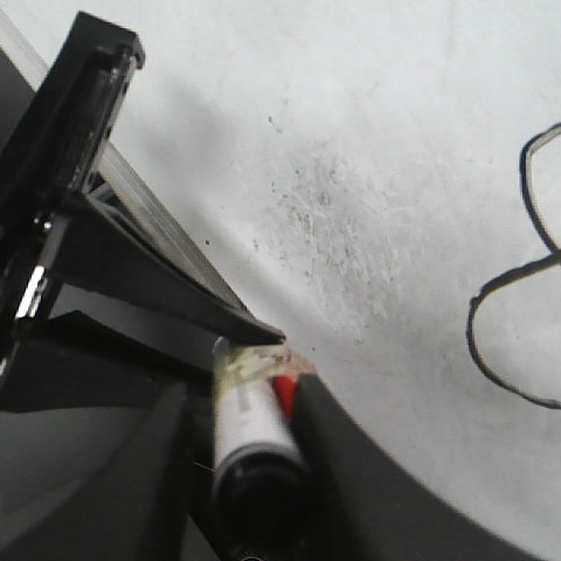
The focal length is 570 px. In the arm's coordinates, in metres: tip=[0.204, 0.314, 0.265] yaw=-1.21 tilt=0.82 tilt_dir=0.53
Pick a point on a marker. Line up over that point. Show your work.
Marker: at (261, 485)
Where the gripper would land: (239, 423)
Gap right in the image ≈ 0.009 m
Gap up in the image ≈ -0.014 m
Image right, in the arm's axes = (cos(yaw), sin(yaw)) = (cos(-1.21), sin(-1.21)) = (0.353, -0.936)
Image up, in the arm's axes = (-sin(yaw), cos(yaw)) = (0.936, 0.353)
Move = gap right × image right + gap up × image up = 0.009 × (0.353, -0.936) + (-0.014) × (0.936, 0.353) = (-0.010, -0.013) m
New position = tip + move = (0.204, 0.314) + (-0.010, -0.013) = (0.194, 0.301) m
Length of the move = √((-0.010)² + (-0.013)²) = 0.016 m
Lined up before the move (within 0.02 m)? 0.016 < 0.02, so yes
